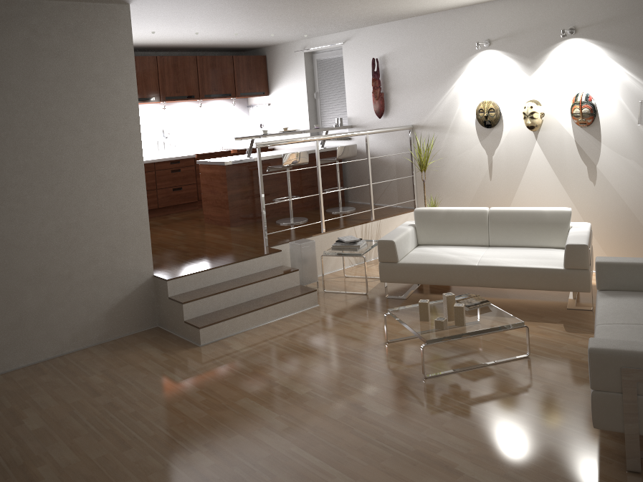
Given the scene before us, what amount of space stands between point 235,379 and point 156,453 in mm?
915

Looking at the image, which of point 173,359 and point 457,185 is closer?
point 173,359

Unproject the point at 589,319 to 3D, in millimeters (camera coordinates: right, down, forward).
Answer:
(2097, 601, 5036)

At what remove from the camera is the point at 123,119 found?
5259 mm

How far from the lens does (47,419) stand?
418cm

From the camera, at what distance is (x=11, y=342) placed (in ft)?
16.3

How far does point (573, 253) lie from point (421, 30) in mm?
3447

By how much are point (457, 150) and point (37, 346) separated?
4661 millimetres

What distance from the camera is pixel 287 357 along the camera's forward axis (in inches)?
189

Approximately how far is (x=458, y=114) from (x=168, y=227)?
379cm

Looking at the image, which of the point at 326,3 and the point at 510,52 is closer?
the point at 326,3

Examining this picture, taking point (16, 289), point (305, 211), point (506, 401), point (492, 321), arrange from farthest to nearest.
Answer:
point (305, 211) > point (16, 289) > point (492, 321) > point (506, 401)

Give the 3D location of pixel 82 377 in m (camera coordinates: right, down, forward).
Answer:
(-1.71, 0.96, 4.76)

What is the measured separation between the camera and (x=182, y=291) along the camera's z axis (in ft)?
18.2

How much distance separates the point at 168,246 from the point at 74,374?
7.02ft

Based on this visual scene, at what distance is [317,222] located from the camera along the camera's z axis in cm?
681

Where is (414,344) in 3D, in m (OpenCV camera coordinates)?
(0.69, 0.75, 4.85)

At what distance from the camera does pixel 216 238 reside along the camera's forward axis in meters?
7.02

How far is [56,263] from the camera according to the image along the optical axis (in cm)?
510

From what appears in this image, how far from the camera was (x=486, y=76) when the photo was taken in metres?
6.63

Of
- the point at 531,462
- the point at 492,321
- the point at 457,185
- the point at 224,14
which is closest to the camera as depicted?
the point at 531,462

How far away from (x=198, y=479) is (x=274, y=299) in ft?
7.91

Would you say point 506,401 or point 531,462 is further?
point 506,401
